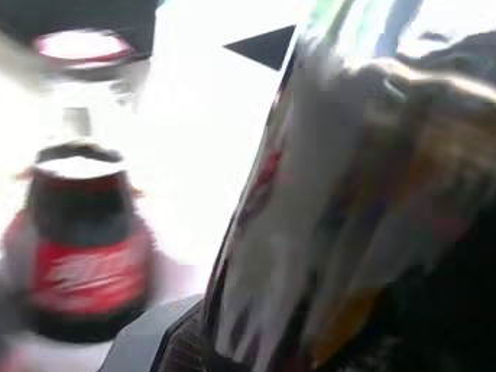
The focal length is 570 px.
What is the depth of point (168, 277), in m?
0.26
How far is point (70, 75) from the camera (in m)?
0.20
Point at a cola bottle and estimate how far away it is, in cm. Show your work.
Location: (77, 243)
Edge pixels: (54, 34), (88, 342)
Apparent size = √((88 - 54)² + (342 - 34)²) = 310 px
True size ≈ 12.4 cm
Depth = focal length × true size / apparent size = 570 × 12.4 / 310 = 22.8 cm
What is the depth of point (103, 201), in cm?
22.6
